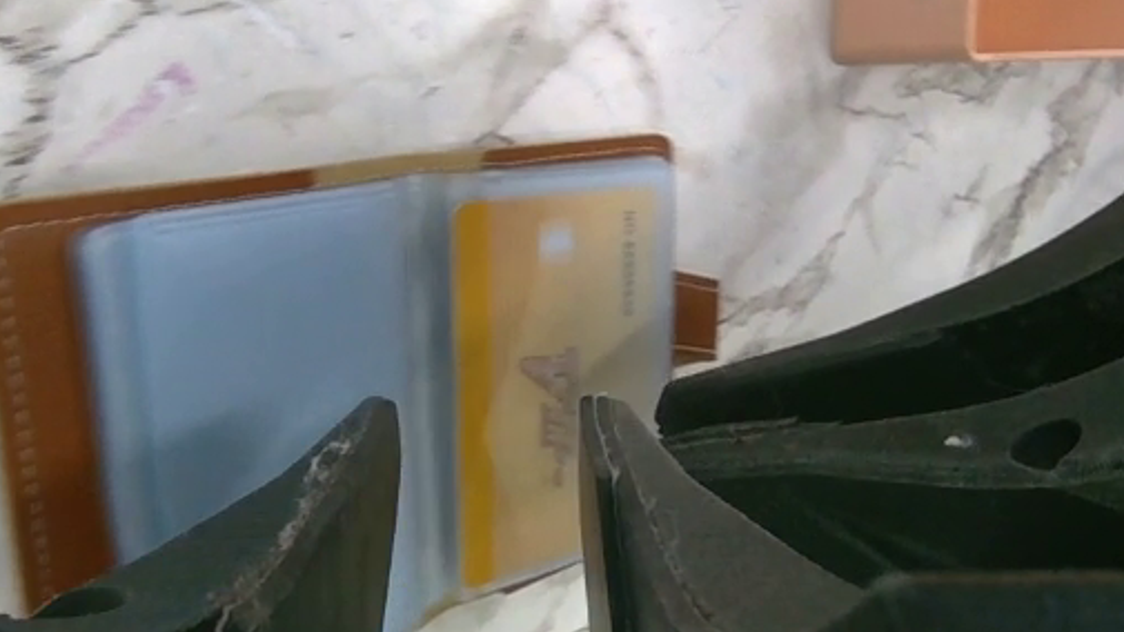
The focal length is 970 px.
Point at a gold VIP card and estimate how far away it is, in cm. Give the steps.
Pixel: (562, 301)
Opposite edges: (559, 195), (564, 562)
Size in the image = √((564 − 559)² + (562 − 195)²) = 367 px
True size ≈ 8.7 cm
Distance from the camera = focal length × true size / size in the image = 970 × 8.7 / 367 = 23.0 cm
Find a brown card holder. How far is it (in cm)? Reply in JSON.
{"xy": [23, 234], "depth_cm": 14.6}
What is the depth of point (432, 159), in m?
0.202
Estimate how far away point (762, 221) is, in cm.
27.7
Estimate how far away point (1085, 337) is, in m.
0.156
